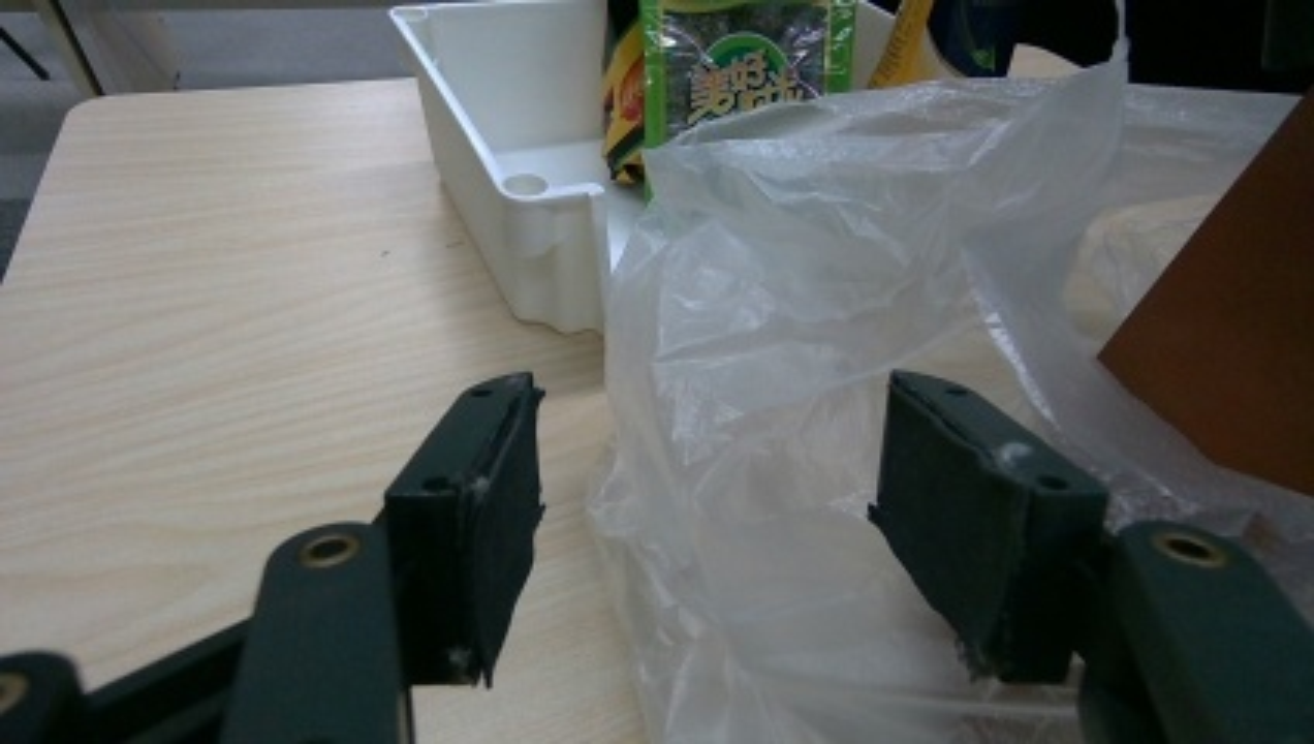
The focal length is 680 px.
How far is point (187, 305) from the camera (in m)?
0.285
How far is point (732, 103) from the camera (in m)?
0.332
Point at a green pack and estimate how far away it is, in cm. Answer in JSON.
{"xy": [742, 54], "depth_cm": 32.6}
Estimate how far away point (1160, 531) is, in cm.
6.7
